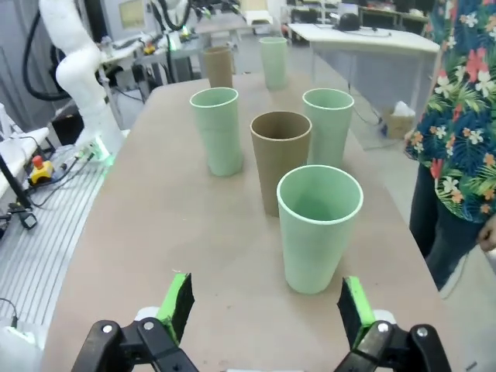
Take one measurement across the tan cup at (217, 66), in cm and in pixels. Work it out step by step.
Real size ≈ 7.9 cm
Edge pixels: (205, 66), (232, 66)
Size in the image = 232 - 205 = 27 px
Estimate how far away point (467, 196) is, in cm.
48.2
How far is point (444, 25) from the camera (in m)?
0.44
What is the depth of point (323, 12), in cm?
441.1
